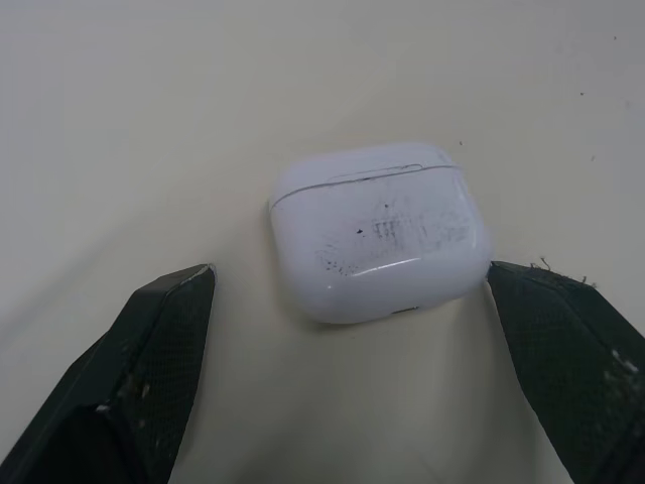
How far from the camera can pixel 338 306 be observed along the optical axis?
84 millimetres

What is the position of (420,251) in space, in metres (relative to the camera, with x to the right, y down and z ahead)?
(0.021, 0.002, 0.084)

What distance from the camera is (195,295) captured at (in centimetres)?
8.4

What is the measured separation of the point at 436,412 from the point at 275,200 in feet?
0.204

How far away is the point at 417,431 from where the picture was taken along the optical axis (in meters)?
0.091

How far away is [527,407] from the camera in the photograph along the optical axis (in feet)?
0.306

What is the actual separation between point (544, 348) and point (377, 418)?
1.57 inches

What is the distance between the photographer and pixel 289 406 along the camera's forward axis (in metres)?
0.091

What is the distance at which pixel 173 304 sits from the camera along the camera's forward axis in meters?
0.074

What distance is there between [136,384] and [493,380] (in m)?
0.080

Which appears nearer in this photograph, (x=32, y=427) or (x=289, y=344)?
(x=32, y=427)

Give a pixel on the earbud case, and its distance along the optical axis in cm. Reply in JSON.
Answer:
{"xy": [379, 233], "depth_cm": 8.5}

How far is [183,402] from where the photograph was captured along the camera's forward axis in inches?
3.02

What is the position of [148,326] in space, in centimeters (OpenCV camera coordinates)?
(-2.9, 1.4, 6.5)

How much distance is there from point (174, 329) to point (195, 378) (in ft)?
0.049

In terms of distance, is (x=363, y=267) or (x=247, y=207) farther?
(x=247, y=207)

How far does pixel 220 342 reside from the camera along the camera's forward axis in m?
0.098

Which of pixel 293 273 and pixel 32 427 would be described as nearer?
pixel 32 427
